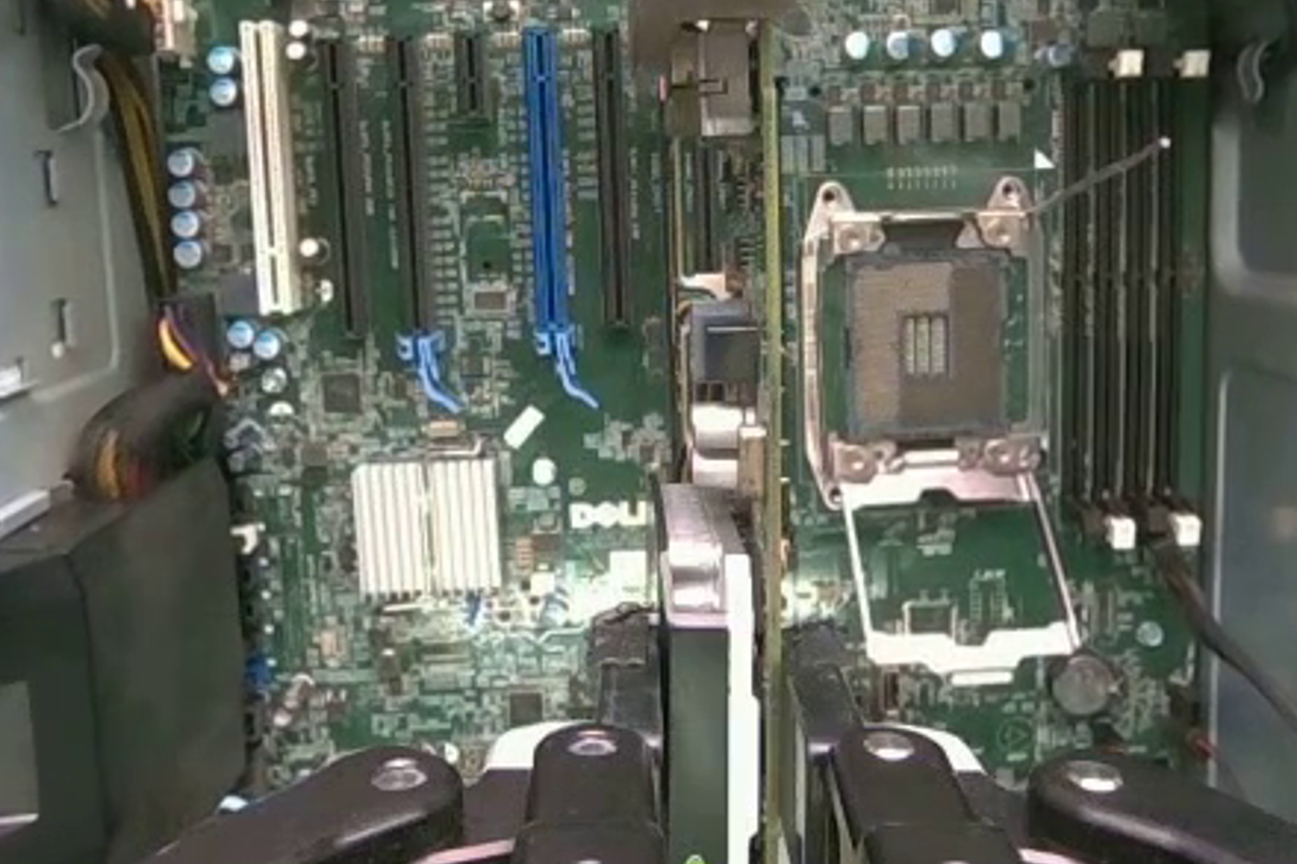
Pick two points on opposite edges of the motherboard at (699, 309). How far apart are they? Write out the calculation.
Real size ≈ 30.2 cm
Opposite edges: (224, 345), (1200, 273)
Size in the image = sqrt((1200 - 224)^2 + (345 - 273)^2) = 979 px
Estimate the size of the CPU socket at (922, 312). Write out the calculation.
Real size ≈ 8.6 cm
Opposite edges: (920, 210), (928, 490)
Size in the image = sqrt((928 - 920)^2 + (490 - 210)^2) = 280 px
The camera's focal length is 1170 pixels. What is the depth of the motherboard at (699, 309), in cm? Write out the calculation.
Depth = focal length * real size / size in the image = 1170 * 30.2 / 979 = 36.1 cm
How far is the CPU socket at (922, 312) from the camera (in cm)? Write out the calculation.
Depth = focal length * real size / size in the image = 1170 * 8.6 / 280 = 35.9 cm
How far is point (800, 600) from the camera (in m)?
0.367
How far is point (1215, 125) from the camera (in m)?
0.357
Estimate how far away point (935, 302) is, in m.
0.358
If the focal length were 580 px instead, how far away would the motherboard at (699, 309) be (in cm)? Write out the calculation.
Depth = focal length * real size / size in the image = 580 * 30.2 / 979 = 17.9 cm
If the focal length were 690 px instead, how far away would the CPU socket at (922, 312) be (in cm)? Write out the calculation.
Depth = focal length * real size / size in the image = 690 * 8.6 / 280 = 21.2 cm
